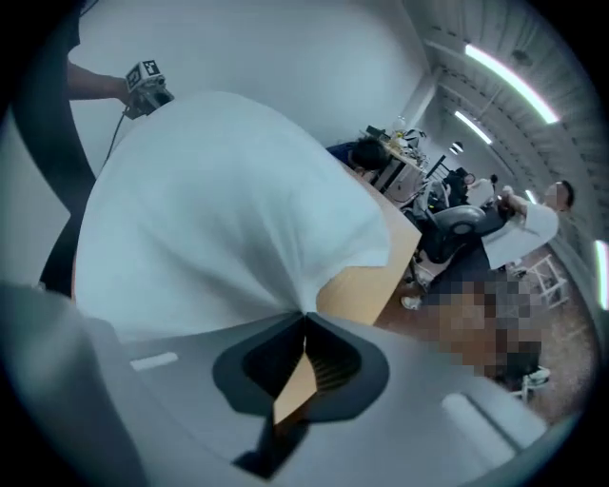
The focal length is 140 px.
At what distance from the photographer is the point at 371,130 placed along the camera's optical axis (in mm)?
1397

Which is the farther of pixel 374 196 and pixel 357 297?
pixel 374 196

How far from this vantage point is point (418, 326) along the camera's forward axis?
3.329 feet

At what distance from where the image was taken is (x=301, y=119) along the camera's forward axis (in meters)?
1.396

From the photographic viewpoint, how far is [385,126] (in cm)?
246.1

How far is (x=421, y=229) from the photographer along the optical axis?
1.054 meters

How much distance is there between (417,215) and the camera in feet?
3.588

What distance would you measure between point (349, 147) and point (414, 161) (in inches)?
37.99

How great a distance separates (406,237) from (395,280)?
176mm

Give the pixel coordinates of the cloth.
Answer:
(209, 210)

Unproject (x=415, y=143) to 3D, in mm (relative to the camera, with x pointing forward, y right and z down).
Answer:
(2001, 2115, -1923)

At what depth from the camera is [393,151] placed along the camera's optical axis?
1.199 metres

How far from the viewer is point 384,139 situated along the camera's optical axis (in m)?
1.365

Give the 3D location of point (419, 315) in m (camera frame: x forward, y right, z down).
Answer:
(1.081, 1.103, 0.696)

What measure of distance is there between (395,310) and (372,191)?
107.6 cm

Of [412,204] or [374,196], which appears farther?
[412,204]

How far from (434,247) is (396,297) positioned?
0.542 meters
